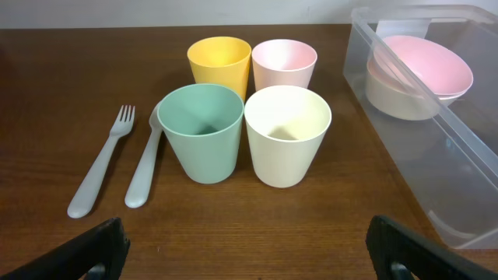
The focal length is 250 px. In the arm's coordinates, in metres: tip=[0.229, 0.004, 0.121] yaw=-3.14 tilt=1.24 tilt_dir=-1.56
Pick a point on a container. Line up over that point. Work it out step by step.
Container: pixel (441, 147)
Where the gripper would land: below the picture
Error right in the picture ≈ 0.160 m
Error up in the picture ≈ 0.103 m
Picture right, in the arm's axes = (cos(yaw), sin(yaw)) = (cos(-3.14), sin(-3.14)) = (-1.000, -0.002)
Picture up, in the arm's axes = (-sin(yaw), cos(yaw)) = (0.002, -1.000)
Move = error right × picture right + error up × picture up = 0.160 × (-1.000, -0.002) + 0.103 × (0.002, -1.000) = (-0.160, -0.103) m
Target = tip + move = (0.229, 0.004) + (-0.160, -0.103) = (0.069, -0.099) m
Distance to move = √((-0.160)² + (-0.103)²) = 0.190 m
Already lined up (within 0.02 m)? 0.190 ≥ 0.02, so no
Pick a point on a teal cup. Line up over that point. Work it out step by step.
Teal cup: pixel (201, 109)
Where the gripper would land: below the picture
Error right in the picture ≈ -0.054 m
Error up in the picture ≈ 0.171 m
Picture right, in the arm's axes = (cos(yaw), sin(yaw)) = (cos(-3.14), sin(-3.14)) = (-1.000, -0.002)
Picture up, in the arm's axes = (-sin(yaw), cos(yaw)) = (0.002, -1.000)
Move = error right × picture right + error up × picture up = -0.054 × (-1.000, -0.002) + 0.171 × (0.002, -1.000) = (0.054, -0.171) m
Target = tip + move = (0.229, 0.004) + (0.054, -0.171) = (0.283, -0.167) m
Distance to move = √(0.054² + (-0.171)²) = 0.179 m
Already lined up (within 0.02 m)? 0.179 ≥ 0.02, so no
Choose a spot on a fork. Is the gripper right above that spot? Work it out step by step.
Fork: pixel (83, 199)
Where the gripper would land: below the picture
Error right in the picture ≈ -0.167 m
Error up in the picture ≈ 0.090 m
Picture right, in the arm's axes = (cos(yaw), sin(yaw)) = (cos(-3.14), sin(-3.14)) = (-1.000, -0.002)
Picture up, in the arm's axes = (-sin(yaw), cos(yaw)) = (0.002, -1.000)
Move = error right × picture right + error up × picture up = -0.167 × (-1.000, -0.002) + 0.090 × (0.002, -1.000) = (0.167, -0.090) m
Target = tip + move = (0.229, 0.004) + (0.167, -0.090) = (0.396, -0.086) m
Distance to move = √(0.167² + (-0.090)²) = 0.190 m
Lined up (within 0.02 m)? 0.190 ≥ 0.02, so no
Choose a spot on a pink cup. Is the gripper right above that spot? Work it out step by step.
Pink cup: pixel (284, 57)
Where the gripper would land: below the picture
Error right in the picture ≈ 0.042 m
Error up in the picture ≈ 0.269 m
Picture right, in the arm's axes = (cos(yaw), sin(yaw)) = (cos(-3.14), sin(-3.14)) = (-1.000, -0.002)
Picture up, in the arm's axes = (-sin(yaw), cos(yaw)) = (0.002, -1.000)
Move = error right × picture right + error up × picture up = 0.042 × (-1.000, -0.002) + 0.269 × (0.002, -1.000) = (-0.041, -0.269) m
Target = tip + move = (0.229, 0.004) + (-0.041, -0.269) = (0.188, -0.265) m
Distance to move = √((-0.041)² + (-0.269)²) = 0.272 m
Lined up (within 0.02 m)? 0.272 ≥ 0.02, so no
